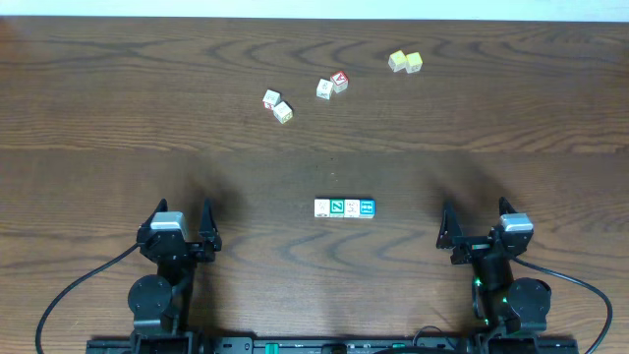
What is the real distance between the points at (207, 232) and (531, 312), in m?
0.470
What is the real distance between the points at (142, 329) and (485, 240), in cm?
50.8
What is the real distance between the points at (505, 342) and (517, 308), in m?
0.092
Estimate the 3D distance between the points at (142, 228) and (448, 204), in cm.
49.4
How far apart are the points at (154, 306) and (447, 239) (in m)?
0.438
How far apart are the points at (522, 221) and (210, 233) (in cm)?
49.5
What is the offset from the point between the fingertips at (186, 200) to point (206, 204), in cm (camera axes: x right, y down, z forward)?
3.9, 0.6, -1.7
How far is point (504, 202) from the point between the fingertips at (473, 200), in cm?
5.1
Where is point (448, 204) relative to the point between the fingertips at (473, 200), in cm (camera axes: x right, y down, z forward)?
-4.7, 0.6, -1.9
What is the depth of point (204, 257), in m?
0.711
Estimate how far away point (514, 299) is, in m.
0.594
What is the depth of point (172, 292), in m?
0.594
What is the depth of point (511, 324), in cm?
61.2
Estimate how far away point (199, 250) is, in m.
0.682
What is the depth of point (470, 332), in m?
0.733
